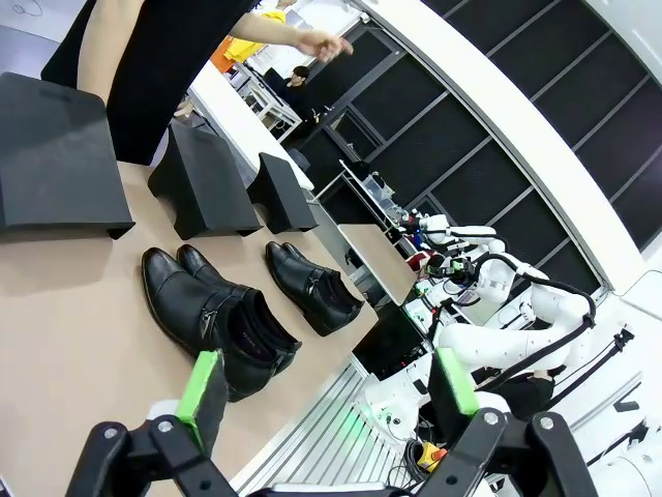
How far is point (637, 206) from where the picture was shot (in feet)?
10.286

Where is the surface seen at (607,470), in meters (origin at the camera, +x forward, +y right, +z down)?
(1.486, 1.623, 1.265)

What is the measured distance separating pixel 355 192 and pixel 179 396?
166.08 inches

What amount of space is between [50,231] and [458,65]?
172.40 inches

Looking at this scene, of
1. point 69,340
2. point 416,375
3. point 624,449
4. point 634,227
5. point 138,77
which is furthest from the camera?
point 634,227

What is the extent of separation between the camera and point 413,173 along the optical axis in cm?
432.2

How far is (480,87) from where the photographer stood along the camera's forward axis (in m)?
3.719

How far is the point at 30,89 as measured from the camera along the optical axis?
1.199ft

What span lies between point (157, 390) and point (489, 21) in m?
4.713

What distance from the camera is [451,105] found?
4016 millimetres

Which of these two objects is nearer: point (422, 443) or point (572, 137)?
point (422, 443)

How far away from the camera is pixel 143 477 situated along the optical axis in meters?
0.092

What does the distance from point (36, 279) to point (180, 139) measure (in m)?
0.434

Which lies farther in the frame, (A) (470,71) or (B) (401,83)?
(B) (401,83)

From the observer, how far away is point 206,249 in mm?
731

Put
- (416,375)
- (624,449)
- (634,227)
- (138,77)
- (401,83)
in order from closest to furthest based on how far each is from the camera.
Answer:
(138,77) < (416,375) < (624,449) < (634,227) < (401,83)

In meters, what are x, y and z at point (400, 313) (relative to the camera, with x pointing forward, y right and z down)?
(2.177, 0.416, 0.348)

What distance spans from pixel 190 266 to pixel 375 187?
3936mm

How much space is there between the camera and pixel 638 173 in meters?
3.088

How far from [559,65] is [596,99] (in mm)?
572

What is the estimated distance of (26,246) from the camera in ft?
1.214

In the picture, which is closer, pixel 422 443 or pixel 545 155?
pixel 422 443

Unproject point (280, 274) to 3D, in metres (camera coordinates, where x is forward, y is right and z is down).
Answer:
(0.875, -0.116, 0.048)
